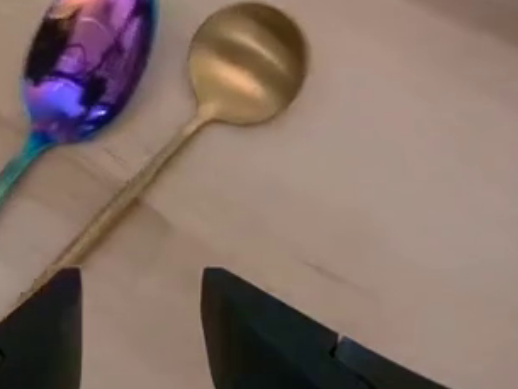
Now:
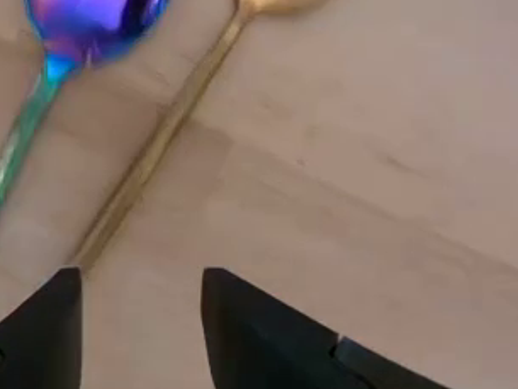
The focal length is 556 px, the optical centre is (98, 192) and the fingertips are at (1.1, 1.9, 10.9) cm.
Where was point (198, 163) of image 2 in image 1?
[141, 240]
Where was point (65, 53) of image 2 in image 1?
[45, 129]
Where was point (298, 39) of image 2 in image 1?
[243, 148]
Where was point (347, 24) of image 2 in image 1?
[292, 143]
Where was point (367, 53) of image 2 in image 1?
[307, 170]
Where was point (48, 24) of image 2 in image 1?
[34, 108]
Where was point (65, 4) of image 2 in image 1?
[46, 93]
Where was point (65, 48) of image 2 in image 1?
[46, 125]
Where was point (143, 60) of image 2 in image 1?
[110, 146]
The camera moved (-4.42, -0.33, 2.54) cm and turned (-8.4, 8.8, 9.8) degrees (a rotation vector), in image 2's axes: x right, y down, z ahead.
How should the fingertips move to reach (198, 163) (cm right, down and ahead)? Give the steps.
Match in image 1: (141, 240)
Lens distortion: small
Corrected for the turn = (141, 240) rotated by (8.4, -8.8, -9.8) degrees = (56, 158)
Shift in x = 56 − 198 = -142 px
Pixels from centre = 56 − 98 = -42 px
Depth = (focal length × move right − pixels from centre × move ahead) / shift = (556 × (-4.42) − (-42) × 2.54) / (-142) = (-2457.52 − (-106.68)) / (-142) = -2350.84 / (-142) = 16.6 cm
Right of the camera = (x − centre x) × depth / focal length = (198 − 98) × 16.6 / 556 = 3.0 cm
Down from the camera = (y − centre y) × depth / focal length = (163 − 192) × 16.6 / 556 = -0.9 cm
Offset = (right, down, depth) − fingertips = (3.0, -0.9, 16.6) − (1.1, 1.9, 10.9) = (1.9, -2.8, 5.7) cm
Between the fingers? no
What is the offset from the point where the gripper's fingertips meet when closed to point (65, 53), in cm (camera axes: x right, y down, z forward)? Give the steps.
Match in image 1: (45, 129)
Lens distortion: small
Corrected for the turn = (45, 129) rotated by (8.4, -8.8, -9.8) degrees = (-63, 60)
Shift in x = -63 − 65 = -128 px
Pixels from centre = -63 − 98 = -161 px
Depth = (focal length × move right − pixels from centre × move ahead) / shift = (556 × (-4.42) − (-161) × 2.54) / (-128) = (-2457.52 − (-408.94)) / (-128) = -2048.58 / (-128) = 16.0 cm
Right of the camera = (x − centre x) × depth / focal length = (65 − 98) × 16.0 / 556 = -0.9 cm
Down from the camera = (y − centre y) × depth / focal length = (53 − 192) × 16.0 / 556 = -4.0 cm
Offset = (right, down, depth) − fingertips = (-0.9, -4.0, 16.0) − (1.1, 1.9, 10.9) = (-2.0, -5.9, 5.1) cm
Between the fingers? no
